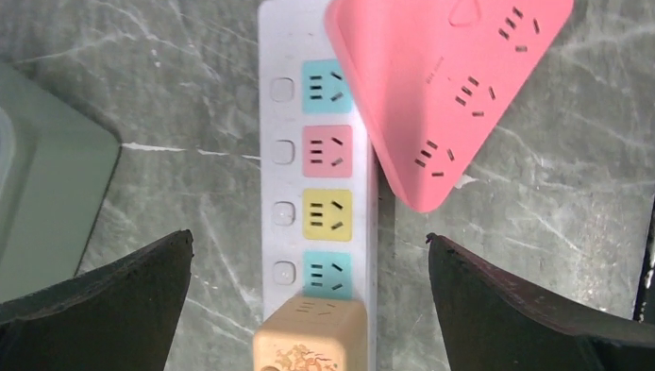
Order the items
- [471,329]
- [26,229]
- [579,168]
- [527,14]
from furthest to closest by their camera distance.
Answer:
[26,229]
[579,168]
[527,14]
[471,329]

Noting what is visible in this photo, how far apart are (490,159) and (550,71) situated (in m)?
0.064

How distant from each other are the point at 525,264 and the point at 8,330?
0.273 meters

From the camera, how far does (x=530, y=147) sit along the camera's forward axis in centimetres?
26.1

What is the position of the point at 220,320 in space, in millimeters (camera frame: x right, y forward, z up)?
(-90, 338, -113)

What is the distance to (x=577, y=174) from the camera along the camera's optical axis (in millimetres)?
254

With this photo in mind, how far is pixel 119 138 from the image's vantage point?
35.6 cm

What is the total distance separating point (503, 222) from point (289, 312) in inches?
5.93

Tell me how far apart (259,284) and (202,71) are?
17.7 centimetres

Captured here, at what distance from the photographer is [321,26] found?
26.4 cm

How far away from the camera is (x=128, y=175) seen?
356 millimetres

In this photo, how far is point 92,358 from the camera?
0.278 ft

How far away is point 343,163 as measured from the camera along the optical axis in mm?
266

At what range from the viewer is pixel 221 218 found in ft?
1.085

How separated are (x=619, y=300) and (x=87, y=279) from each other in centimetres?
29.0

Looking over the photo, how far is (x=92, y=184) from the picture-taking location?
334 mm

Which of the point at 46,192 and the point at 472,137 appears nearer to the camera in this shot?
the point at 472,137

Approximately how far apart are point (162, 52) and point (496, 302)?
33.1 centimetres

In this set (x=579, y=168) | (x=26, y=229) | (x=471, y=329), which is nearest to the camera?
(x=471, y=329)

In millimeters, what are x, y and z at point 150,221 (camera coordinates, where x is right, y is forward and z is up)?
(-154, 352, -31)

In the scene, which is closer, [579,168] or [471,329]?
[471,329]

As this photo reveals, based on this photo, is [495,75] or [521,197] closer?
[495,75]

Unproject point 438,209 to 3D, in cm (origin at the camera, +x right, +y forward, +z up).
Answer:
(7.6, 28.0, -1.6)
